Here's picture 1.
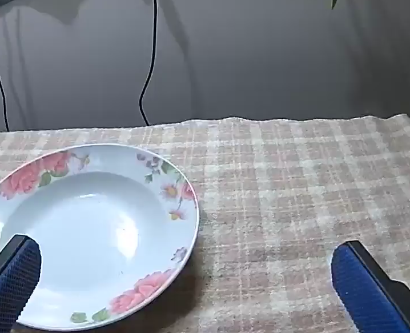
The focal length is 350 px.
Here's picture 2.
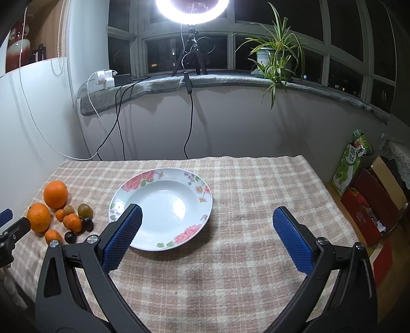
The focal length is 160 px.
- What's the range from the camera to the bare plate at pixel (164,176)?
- Approx. 30.9 centimeters.
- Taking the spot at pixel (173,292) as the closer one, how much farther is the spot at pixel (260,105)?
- Approx. 31.7 centimeters.
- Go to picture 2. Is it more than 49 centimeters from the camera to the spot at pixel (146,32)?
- Yep.
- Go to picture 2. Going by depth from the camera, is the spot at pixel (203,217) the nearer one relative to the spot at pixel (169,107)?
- Yep.
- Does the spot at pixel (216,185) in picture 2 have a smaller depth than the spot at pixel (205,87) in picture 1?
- Yep.
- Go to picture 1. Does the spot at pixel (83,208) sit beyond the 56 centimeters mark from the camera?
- Nope.
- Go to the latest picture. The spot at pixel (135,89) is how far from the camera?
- Approx. 43.0 centimeters.
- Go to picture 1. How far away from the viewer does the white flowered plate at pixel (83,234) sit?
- Approx. 26.1 centimeters.
